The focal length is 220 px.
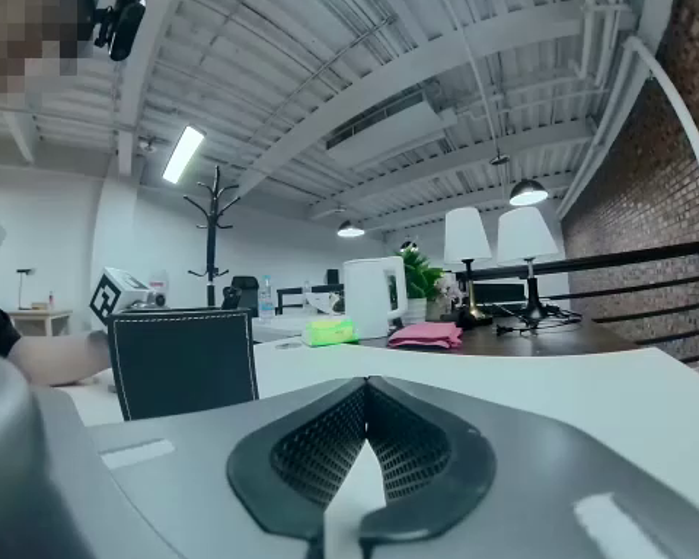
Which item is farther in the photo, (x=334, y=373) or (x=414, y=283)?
(x=414, y=283)

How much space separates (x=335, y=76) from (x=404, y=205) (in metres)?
3.599

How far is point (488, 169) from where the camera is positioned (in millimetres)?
3488

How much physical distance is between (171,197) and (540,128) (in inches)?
228.14

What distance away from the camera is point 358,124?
7.776ft

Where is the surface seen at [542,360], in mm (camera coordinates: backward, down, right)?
(-263, 131, 300)

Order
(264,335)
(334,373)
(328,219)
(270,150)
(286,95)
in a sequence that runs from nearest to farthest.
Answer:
(334,373)
(264,335)
(286,95)
(270,150)
(328,219)

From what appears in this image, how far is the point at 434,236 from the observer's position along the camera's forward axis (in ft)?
15.264

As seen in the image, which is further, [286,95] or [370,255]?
[370,255]

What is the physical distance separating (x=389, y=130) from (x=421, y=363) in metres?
2.710

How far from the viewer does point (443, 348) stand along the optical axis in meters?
0.438

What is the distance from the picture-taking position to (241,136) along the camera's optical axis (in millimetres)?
2555

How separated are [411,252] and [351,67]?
226.9 centimetres

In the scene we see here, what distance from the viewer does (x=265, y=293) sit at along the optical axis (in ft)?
3.427

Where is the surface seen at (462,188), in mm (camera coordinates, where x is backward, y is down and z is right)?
(-4262, -2013, 2476)

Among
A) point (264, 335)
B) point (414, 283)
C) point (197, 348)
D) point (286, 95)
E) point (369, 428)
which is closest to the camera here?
point (369, 428)

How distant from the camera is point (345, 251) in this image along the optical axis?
518.9 centimetres

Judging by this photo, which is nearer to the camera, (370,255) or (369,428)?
(369,428)

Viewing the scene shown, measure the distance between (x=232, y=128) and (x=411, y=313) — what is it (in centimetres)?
322.2

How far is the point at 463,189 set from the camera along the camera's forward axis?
14.136 feet

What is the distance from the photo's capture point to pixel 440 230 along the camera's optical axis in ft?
15.042

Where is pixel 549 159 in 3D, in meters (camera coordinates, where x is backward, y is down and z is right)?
(-2.812, -2.226, 3.687)

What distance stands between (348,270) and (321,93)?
2501mm
